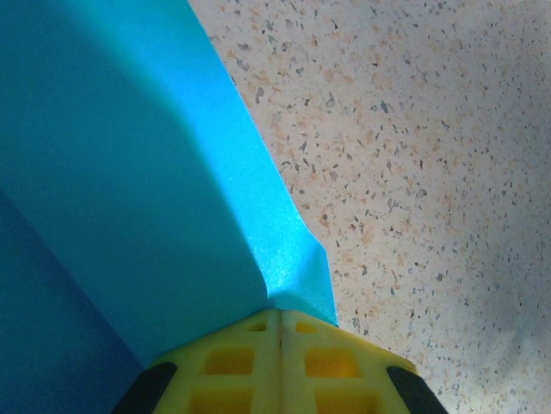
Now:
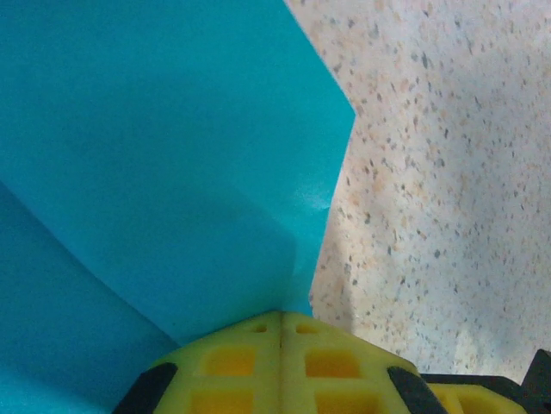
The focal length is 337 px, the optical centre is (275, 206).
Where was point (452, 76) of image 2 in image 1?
[414, 110]
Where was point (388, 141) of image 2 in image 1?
[367, 192]
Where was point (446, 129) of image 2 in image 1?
[420, 160]
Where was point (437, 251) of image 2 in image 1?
[439, 274]
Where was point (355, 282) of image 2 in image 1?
[366, 332]
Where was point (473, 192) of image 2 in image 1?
[461, 207]
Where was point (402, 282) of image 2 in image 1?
[412, 315]
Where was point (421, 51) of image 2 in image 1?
[379, 100]
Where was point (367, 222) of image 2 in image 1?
[364, 274]
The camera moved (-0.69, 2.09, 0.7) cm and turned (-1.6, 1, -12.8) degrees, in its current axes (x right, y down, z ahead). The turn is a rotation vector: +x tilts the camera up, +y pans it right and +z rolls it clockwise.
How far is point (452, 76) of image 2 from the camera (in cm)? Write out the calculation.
In image 1: (414, 110)
Lens distortion: small
Without the rotation = (414, 110) rotated by (1.6, -1, 12.8) degrees = (427, 133)
Disparity in y = 133 − 76 = 57 px
Pixels from centre = 133 − 206 = -73 px
Depth = (focal length × move down − pixels from centre × move ahead) ÷ disparity = (337 × 2.09 − (-73) × 0.7) ÷ 57 = (704.33 − (-51.1)) ÷ 57 = 755.43 ÷ 57 = 13.3 cm
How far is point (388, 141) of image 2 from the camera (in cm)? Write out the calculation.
In image 1: (367, 192)
Lens distortion: small
Without the rotation = (367, 192) rotated by (1.6, -1, 12.8) degrees = (363, 203)
Disparity in y = 203 − 141 = 62 px
Pixels from centre = 203 − 206 = -3 px
Depth = (focal length × move down − pixels from centre × move ahead) ÷ disparity = (337 × 2.09 − (-3) × 0.7) ÷ 62 = (704.33 − (-2.1)) ÷ 62 = 706.43 ÷ 62 = 11.4 cm
